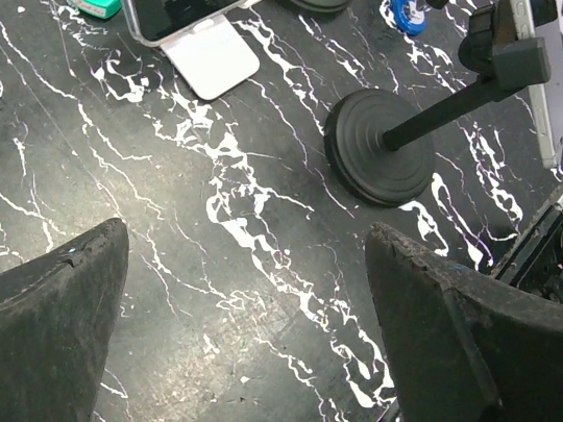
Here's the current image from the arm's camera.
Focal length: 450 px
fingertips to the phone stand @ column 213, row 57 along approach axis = 23.2 cm
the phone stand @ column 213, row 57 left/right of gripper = Left
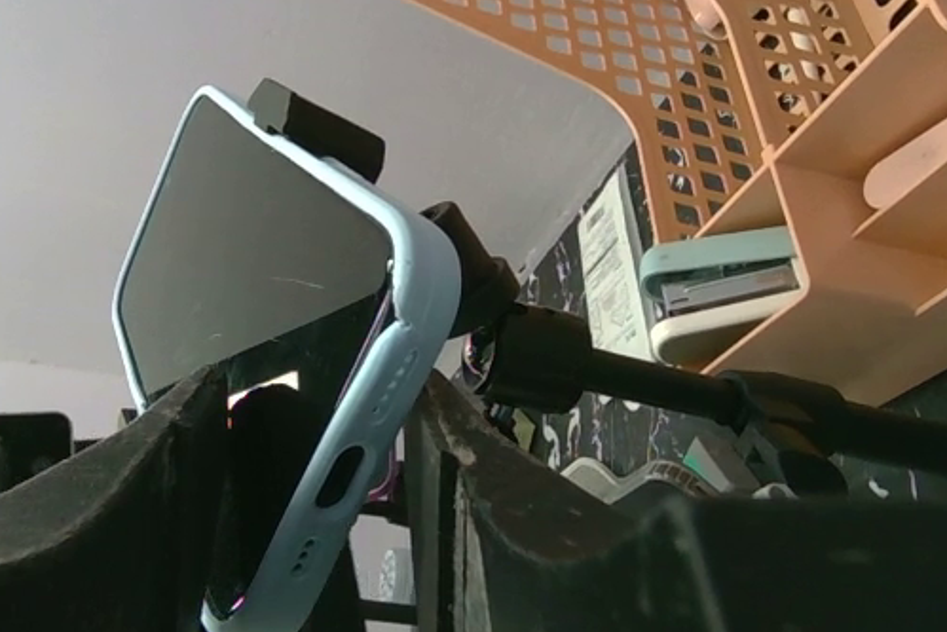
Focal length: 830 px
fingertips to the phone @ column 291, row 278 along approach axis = 0.8 cm
